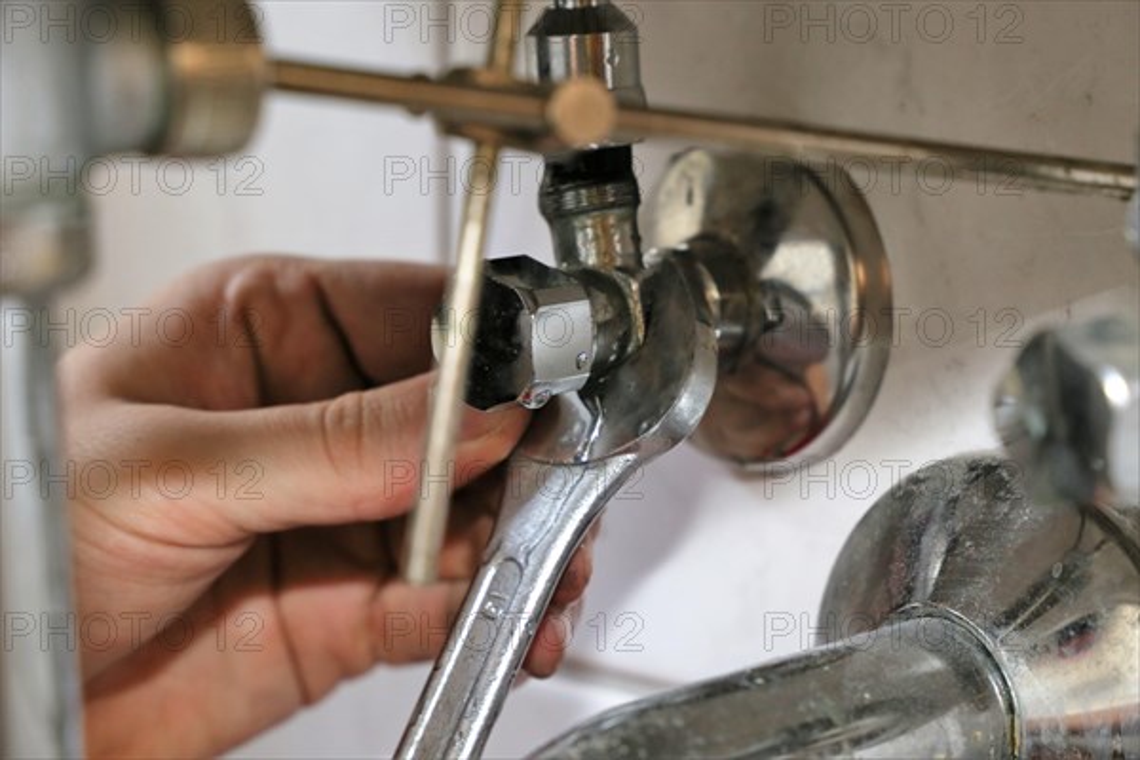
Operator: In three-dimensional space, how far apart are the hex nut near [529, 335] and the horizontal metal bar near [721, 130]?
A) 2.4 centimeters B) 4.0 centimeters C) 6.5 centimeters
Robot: C
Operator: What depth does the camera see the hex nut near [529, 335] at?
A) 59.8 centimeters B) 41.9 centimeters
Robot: B
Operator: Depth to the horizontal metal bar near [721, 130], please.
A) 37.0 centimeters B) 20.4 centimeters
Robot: A
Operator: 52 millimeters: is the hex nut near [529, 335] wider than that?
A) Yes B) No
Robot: B
